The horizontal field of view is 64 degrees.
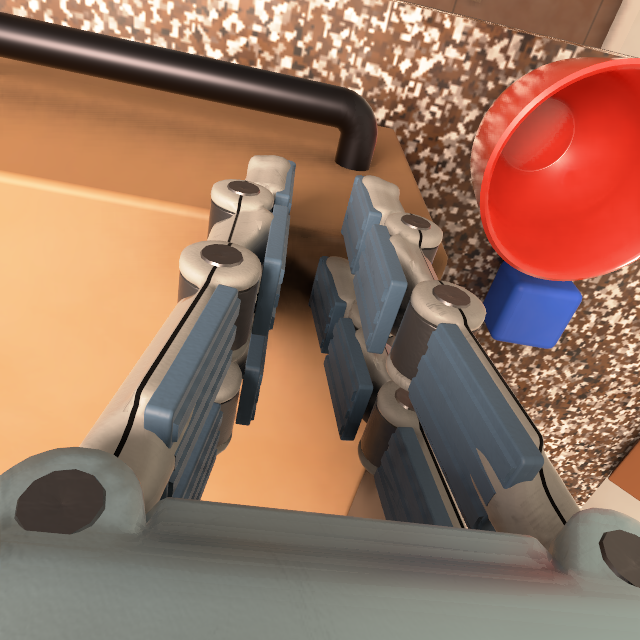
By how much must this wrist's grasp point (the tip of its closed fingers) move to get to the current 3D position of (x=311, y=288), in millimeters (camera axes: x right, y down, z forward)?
(0, 4, 27)

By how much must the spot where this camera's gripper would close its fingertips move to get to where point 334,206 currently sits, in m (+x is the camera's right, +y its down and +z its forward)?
(0.008, -0.026, 0.035)

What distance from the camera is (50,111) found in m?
0.203

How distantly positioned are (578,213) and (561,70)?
0.102 metres

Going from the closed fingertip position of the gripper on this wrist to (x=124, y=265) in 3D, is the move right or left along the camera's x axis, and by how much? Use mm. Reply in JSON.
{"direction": "left", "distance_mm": 62}

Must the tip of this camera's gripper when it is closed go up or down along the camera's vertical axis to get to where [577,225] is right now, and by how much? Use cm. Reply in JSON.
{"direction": "up", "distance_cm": 4.2}

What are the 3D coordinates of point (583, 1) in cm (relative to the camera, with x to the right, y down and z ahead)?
(54.7, -66.1, 106.1)

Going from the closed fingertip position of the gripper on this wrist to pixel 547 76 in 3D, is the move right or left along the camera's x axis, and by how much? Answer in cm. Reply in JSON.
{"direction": "right", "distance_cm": 10.9}

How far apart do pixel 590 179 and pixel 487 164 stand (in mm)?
111

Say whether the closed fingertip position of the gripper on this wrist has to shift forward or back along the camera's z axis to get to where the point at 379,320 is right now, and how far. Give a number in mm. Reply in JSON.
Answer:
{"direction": "back", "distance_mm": 40}

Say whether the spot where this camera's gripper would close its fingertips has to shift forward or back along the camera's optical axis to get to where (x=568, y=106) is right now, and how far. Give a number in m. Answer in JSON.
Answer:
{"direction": "forward", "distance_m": 0.156}

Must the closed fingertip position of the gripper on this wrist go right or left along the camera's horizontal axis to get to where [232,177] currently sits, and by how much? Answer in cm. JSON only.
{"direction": "left", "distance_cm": 2.9}

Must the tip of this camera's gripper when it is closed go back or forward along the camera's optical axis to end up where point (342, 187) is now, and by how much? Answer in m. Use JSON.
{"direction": "forward", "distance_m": 0.052}

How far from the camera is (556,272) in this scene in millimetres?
279

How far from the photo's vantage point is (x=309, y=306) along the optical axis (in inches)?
6.86

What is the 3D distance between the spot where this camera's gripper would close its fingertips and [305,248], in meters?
0.020

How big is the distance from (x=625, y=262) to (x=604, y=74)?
0.100 metres

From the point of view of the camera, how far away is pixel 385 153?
25.0 centimetres

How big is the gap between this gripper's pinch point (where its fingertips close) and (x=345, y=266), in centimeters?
1.7

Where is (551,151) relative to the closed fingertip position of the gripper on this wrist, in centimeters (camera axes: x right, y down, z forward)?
(14.7, -9.1, 17.2)
